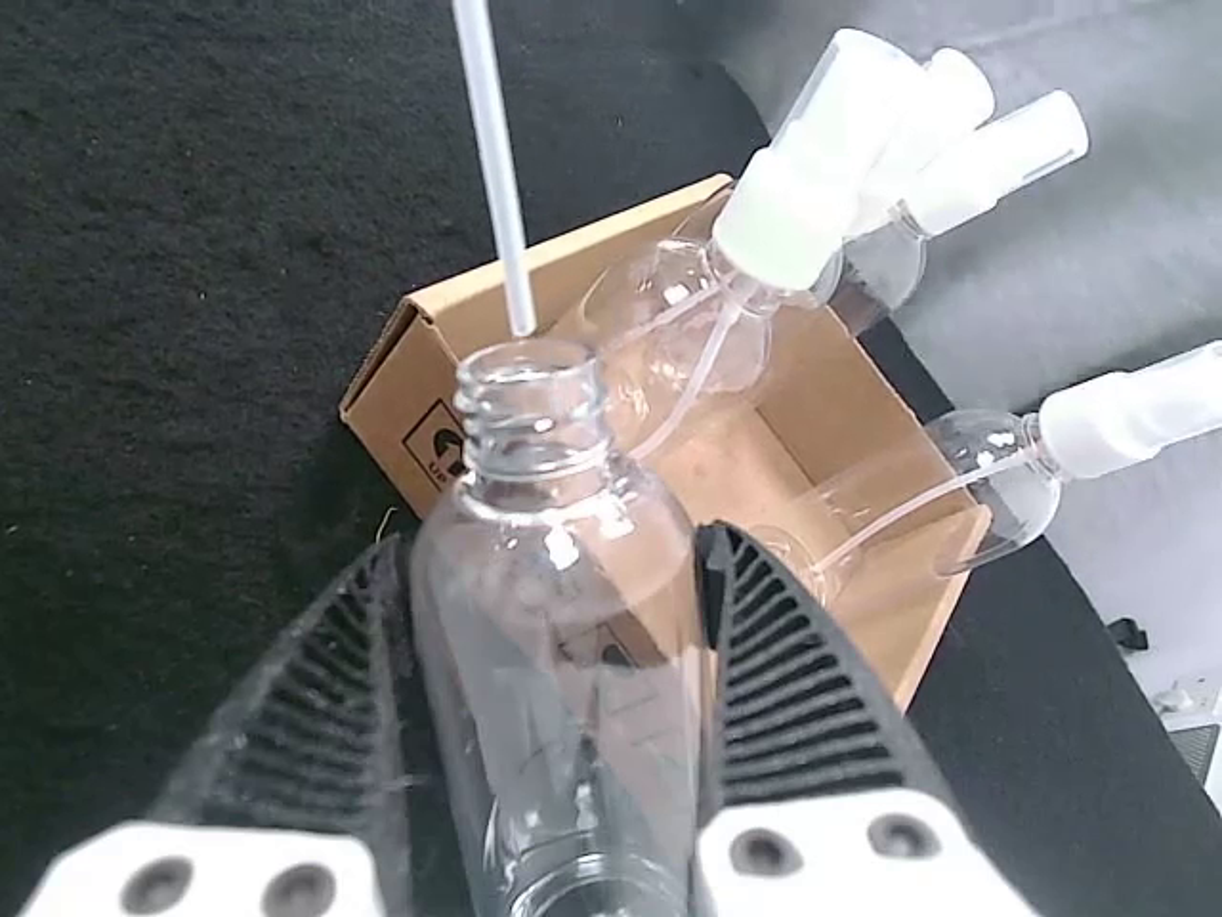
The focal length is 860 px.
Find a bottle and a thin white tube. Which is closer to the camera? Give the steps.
Bottle: pixel (554, 581), depth ≈ 11.4 cm
Thin white tube: pixel (1020, 457), depth ≈ 22.4 cm
Depths: 11.4 < 22.4
Closer to the camera: bottle
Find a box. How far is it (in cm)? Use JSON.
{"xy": [833, 411], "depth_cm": 31.8}
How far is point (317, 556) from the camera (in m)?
0.211
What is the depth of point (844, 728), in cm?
9.2
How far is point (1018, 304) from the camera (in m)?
0.549
